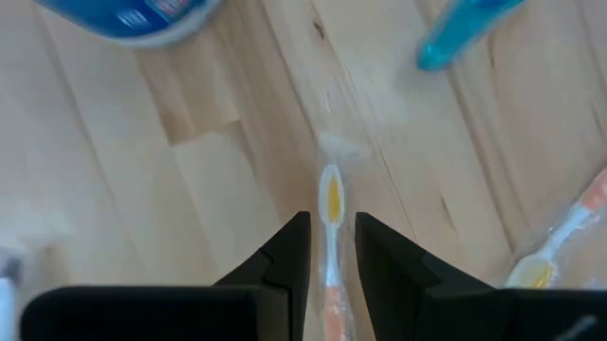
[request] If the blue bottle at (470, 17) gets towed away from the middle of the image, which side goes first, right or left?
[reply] right
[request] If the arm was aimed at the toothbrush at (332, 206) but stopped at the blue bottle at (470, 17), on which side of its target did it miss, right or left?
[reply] right
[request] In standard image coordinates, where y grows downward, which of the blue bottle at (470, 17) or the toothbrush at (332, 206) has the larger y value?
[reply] the toothbrush
